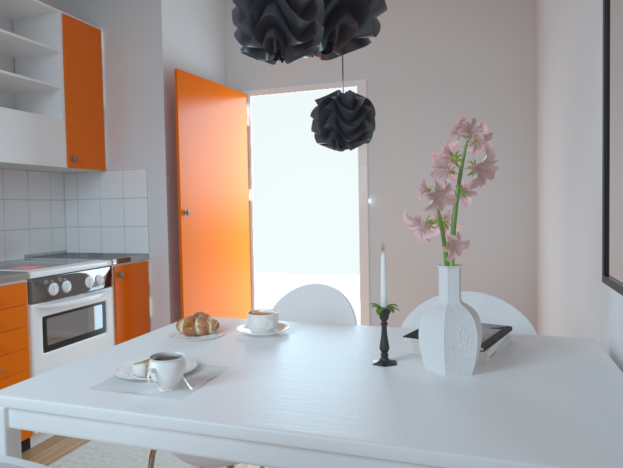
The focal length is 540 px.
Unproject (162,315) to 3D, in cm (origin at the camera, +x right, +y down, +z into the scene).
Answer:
(-86, 57, 350)

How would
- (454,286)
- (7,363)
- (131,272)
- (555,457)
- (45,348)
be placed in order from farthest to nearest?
(131,272) → (45,348) → (7,363) → (454,286) → (555,457)

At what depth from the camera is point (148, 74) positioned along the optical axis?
3456 mm

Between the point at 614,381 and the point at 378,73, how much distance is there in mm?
3100

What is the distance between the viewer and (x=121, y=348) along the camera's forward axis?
1.48 meters

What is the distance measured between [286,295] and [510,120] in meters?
2.36

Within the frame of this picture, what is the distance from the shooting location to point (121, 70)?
3.52 meters

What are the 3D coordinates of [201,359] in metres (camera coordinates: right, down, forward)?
(-0.24, 0.33, 1.35)

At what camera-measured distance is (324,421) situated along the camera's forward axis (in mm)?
950

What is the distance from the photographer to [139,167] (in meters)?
3.51

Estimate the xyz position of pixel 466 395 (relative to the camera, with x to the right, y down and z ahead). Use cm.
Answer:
(34, 33, 106)

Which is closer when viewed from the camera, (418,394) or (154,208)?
(418,394)

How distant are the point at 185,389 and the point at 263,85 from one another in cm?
337

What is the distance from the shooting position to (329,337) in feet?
5.10

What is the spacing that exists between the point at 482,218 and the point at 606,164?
7.61 ft

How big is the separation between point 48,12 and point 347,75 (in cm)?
201

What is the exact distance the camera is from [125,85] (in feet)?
11.5

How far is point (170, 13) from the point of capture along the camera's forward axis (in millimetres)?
3498

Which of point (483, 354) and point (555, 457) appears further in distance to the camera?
point (483, 354)

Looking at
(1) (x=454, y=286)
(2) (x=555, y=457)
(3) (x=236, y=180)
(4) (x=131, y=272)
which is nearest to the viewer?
(2) (x=555, y=457)

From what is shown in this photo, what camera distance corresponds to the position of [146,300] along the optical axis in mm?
3487

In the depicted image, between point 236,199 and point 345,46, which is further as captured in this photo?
point 236,199

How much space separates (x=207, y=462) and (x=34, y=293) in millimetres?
1561
